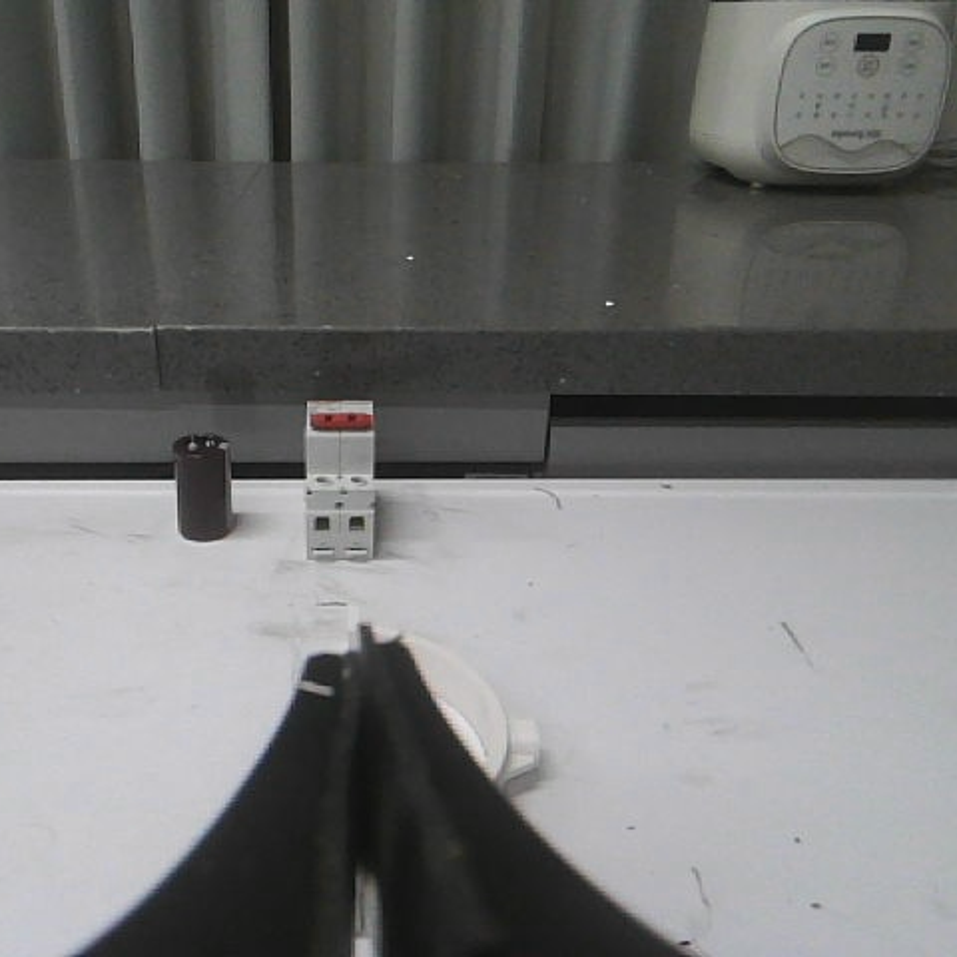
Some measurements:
<question>Identify whether the dark cylinder is left or right of the gripper in the image.</question>
<answer>Left</answer>
<question>How far forward is the dark cylinder, measured from the fingertips along where the gripper points?</question>
<answer>378 millimeters</answer>
